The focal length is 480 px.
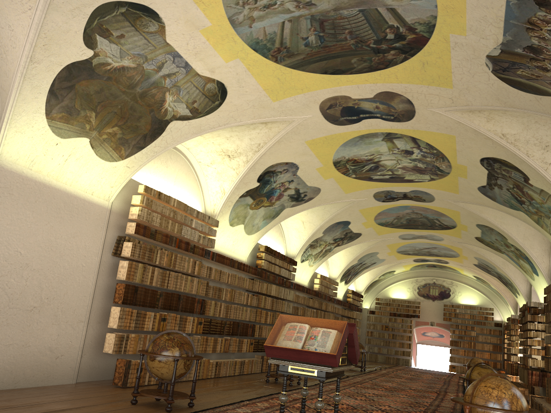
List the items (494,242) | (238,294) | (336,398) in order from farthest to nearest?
(494,242) → (238,294) → (336,398)

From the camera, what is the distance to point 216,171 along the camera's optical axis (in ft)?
49.4

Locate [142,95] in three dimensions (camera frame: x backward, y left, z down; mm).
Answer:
(-10267, 2866, -2585)

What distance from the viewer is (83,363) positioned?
10943 mm

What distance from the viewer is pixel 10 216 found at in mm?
9029

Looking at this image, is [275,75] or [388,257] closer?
[275,75]

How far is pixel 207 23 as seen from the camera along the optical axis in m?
9.08

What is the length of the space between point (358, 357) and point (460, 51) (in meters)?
6.07

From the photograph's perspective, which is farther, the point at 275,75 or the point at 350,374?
the point at 350,374

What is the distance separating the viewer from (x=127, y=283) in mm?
12287

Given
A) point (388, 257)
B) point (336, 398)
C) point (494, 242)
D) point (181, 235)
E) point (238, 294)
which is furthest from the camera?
point (388, 257)

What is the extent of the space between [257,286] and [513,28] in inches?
507

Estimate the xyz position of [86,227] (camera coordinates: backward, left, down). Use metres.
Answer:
(-10.83, 4.28, 0.27)

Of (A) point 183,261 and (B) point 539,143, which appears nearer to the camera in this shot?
(B) point 539,143

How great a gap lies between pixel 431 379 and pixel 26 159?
21832 mm

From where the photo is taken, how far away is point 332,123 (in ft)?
43.8

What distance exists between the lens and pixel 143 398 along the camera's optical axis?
32.0ft

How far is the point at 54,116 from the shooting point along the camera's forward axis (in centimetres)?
933

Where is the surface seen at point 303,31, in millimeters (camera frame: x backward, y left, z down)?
(-9449, -560, -3658)

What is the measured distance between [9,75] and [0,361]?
525cm

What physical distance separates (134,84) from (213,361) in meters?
8.64

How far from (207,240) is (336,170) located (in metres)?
5.20

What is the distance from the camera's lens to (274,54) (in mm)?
10182
